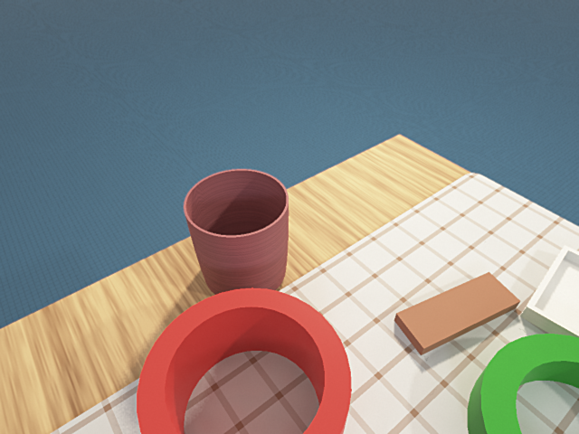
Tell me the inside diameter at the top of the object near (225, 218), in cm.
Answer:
approx. 6.5 cm
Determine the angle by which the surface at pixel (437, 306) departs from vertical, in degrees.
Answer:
approx. 90 degrees
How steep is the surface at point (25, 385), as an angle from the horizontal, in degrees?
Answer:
approx. 0 degrees
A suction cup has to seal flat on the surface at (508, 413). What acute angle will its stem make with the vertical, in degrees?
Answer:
approx. 0 degrees
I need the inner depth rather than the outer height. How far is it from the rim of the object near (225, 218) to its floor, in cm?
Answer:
approx. 6.4 cm
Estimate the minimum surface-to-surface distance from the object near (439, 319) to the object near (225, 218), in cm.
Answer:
approx. 8.2 cm
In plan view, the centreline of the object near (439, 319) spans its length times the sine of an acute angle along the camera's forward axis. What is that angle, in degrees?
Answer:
approx. 25 degrees
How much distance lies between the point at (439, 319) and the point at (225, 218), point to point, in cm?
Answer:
approx. 16.7 cm
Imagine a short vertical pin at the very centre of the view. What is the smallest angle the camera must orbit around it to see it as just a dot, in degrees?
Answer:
approx. 47 degrees
